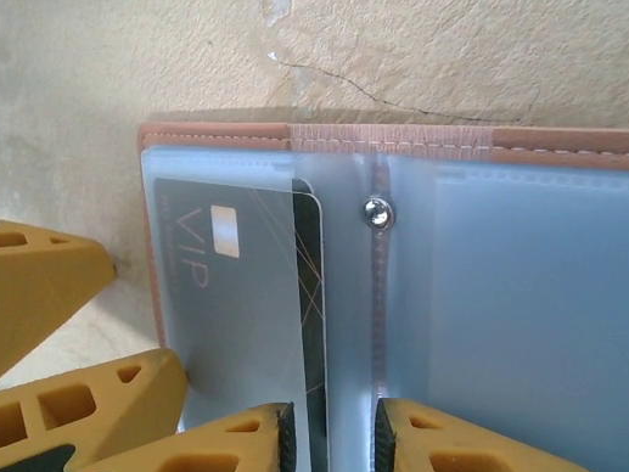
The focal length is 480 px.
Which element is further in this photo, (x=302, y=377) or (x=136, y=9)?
(x=136, y=9)

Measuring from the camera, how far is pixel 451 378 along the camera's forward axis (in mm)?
83

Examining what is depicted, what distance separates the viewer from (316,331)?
95 mm

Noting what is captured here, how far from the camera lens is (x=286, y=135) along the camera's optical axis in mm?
107

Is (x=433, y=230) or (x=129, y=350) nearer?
(x=433, y=230)

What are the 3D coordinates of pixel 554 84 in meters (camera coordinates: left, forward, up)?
(-0.036, 0.071, 0.023)

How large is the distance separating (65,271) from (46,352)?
0.099 metres

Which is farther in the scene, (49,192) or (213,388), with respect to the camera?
(49,192)

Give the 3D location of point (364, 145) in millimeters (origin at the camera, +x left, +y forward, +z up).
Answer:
(-10, 93, 18)

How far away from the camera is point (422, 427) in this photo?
80 mm

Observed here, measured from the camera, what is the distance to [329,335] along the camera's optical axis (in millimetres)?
95

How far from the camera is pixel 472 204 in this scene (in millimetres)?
76

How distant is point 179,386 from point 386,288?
6.7cm

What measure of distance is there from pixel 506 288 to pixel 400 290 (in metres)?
0.019

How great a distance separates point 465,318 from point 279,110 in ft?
0.198

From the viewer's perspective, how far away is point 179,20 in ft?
0.400

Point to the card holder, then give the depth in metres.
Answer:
(433, 142), 0.084 metres

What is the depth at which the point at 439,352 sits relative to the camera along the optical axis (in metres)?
0.083

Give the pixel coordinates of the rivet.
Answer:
[376, 212]
